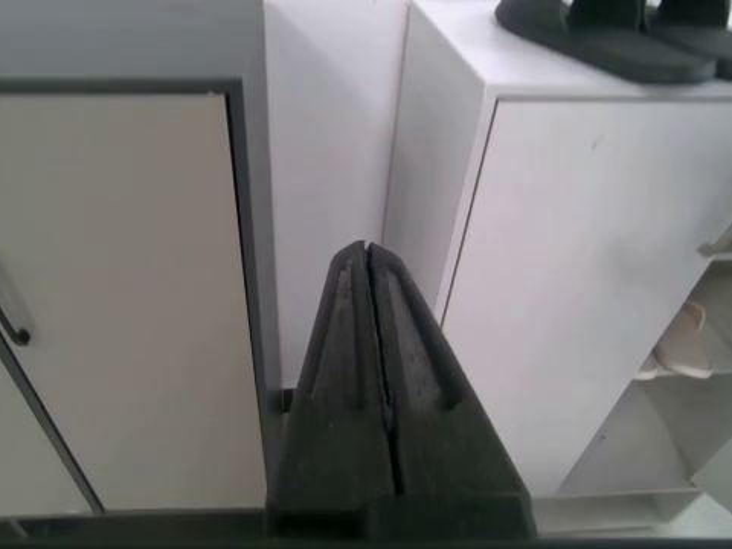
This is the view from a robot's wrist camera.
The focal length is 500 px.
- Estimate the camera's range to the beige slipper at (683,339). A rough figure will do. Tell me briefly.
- It's roughly 66 cm from the lens.
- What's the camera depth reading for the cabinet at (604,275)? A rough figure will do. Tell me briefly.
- The camera is 43 cm from the cabinet at (604,275).
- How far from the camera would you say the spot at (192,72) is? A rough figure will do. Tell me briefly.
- 30 cm, roughly.
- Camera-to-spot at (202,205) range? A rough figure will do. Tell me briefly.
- About 35 cm from the camera.
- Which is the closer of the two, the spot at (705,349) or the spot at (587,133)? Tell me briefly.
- The spot at (587,133) is the nearer one.
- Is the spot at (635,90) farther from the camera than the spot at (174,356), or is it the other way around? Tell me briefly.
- The spot at (174,356).
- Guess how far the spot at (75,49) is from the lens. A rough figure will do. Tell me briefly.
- Maybe 33 cm.
